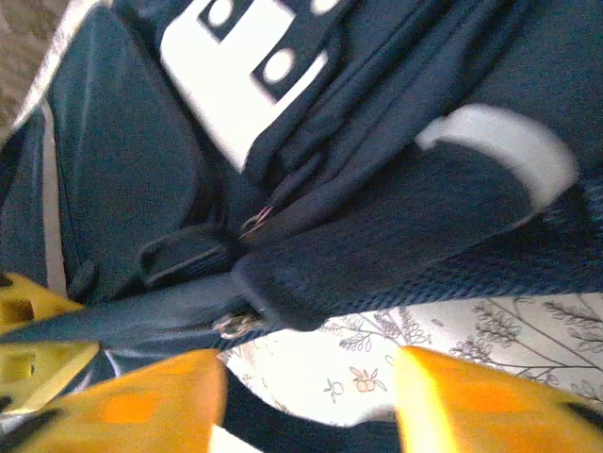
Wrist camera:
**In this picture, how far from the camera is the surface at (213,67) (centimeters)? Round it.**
~18 centimeters

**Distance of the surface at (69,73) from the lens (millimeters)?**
~272 millimeters

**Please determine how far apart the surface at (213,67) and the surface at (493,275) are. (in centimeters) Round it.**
~15 centimeters

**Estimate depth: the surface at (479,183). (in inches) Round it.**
~4 inches

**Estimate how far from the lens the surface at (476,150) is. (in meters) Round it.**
~0.10 meters

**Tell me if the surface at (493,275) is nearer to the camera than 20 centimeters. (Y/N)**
Y

